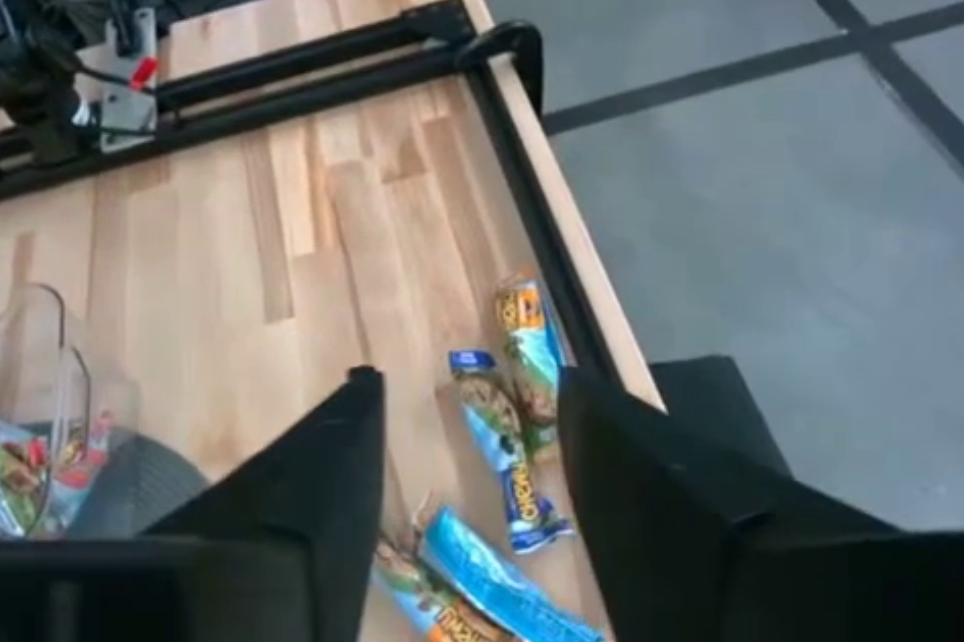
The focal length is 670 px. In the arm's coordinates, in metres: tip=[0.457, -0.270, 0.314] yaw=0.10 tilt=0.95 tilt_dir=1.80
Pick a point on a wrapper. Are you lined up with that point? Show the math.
Wrapper: at (537, 526)
Going straight down, the gripper lands at: (539, 620)
Offset right in the picture ≈ 0.003 m
Offset up in the picture ≈ 0.049 m
Picture right, in the arm's axes = (cos(yaw), sin(yaw)) = (cos(0.10), sin(0.10)) = (0.995, 0.100)
Picture up, in the arm's axes = (-sin(yaw), cos(yaw)) = (-0.100, 0.995)
Move = offset right * picture right + offset up * picture up = 0.003 * (0.995, 0.100) + 0.049 * (-0.100, 0.995) = (-0.002, 0.049) m
Goal = tip + move = (0.457, -0.270) + (-0.002, 0.049) = (0.455, -0.221) m
Length of the move = sqrt((-0.002)^2 + 0.049^2) = 0.049 m
Lined up (within 0.02 m)? 0.049 >= 0.02, so no
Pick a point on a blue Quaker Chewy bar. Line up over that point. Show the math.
Blue Quaker Chewy bar: at (477, 571)
Going straight down, the gripper lands at: (539, 620)
Offset right in the picture ≈ -0.032 m
Offset up in the picture ≈ 0.025 m
Picture right, in the arm's axes = (cos(yaw), sin(yaw)) = (cos(0.10), sin(0.10)) = (0.995, 0.100)
Picture up, in the arm's axes = (-sin(yaw), cos(yaw)) = (-0.100, 0.995)
Move = offset right * picture right + offset up * picture up = -0.032 * (0.995, 0.100) + 0.025 * (-0.100, 0.995) = (-0.034, 0.022) m
Goal = tip + move = (0.457, -0.270) + (-0.034, 0.022) = (0.423, -0.248) m
Length of the move = sqrt((-0.034)^2 + 0.022^2) = 0.040 m
Lined up before the move (within 0.02 m)? 0.040 >= 0.02, so no
